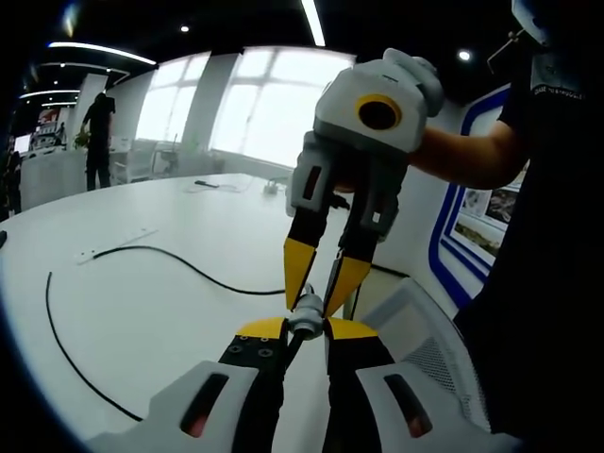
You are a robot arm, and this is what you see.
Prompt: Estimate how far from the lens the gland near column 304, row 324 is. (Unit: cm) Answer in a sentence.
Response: From the lens, the gland near column 304, row 324 is about 11.3 cm away.

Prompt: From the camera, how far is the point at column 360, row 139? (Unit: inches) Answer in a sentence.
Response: From where the picture was taken, the point at column 360, row 139 is about 5.1 in away.

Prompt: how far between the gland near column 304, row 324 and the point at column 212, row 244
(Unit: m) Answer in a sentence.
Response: Taking depth into account, the gland near column 304, row 324 and the point at column 212, row 244 are 0.515 m apart.

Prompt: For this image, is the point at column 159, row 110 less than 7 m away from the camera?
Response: yes

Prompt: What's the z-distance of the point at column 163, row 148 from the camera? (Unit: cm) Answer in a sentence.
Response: From where the picture was taken, the point at column 163, row 148 is about 256.9 cm away.

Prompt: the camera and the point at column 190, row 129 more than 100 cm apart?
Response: yes

